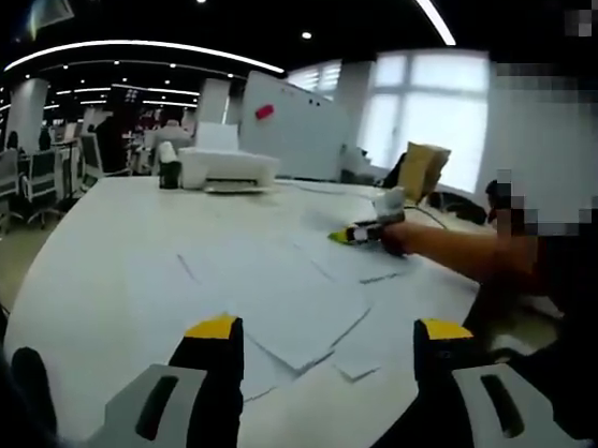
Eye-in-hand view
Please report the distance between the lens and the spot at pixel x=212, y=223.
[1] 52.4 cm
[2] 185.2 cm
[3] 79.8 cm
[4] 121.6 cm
1
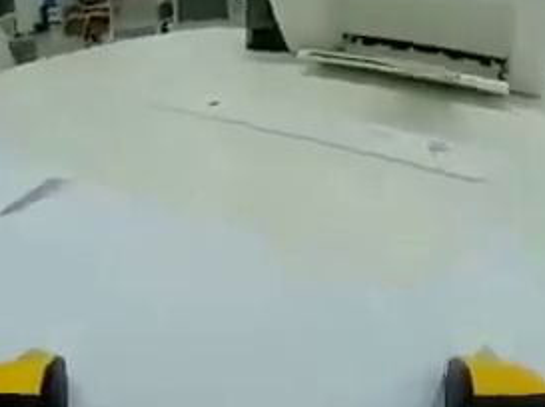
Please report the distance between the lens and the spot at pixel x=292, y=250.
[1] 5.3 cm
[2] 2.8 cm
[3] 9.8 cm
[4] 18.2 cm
4
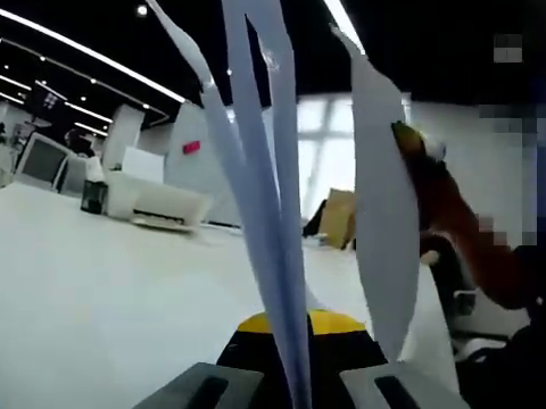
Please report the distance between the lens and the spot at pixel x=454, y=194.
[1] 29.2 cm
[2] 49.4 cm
1
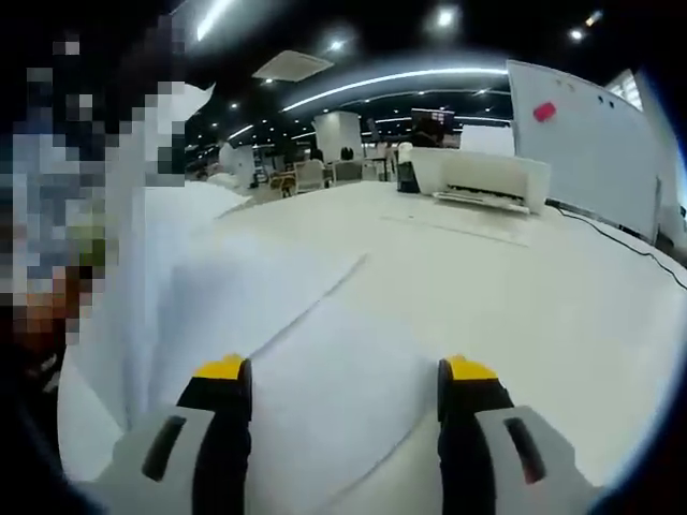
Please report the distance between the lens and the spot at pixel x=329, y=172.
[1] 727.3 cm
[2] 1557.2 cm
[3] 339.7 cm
3
